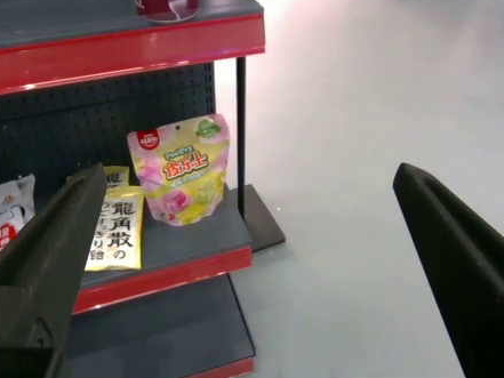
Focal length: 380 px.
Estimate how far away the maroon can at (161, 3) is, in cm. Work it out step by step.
True span ≈ 6.1 cm
Edge pixels: (136, 3), (198, 3)
Span in pixels = 198 − 136 = 62 px
Depth = focal length × true span / span in pixels = 380 × 6.1 / 62 = 37.4 cm
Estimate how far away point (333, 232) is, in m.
1.365
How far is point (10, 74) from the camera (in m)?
0.351
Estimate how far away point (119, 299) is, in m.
0.663
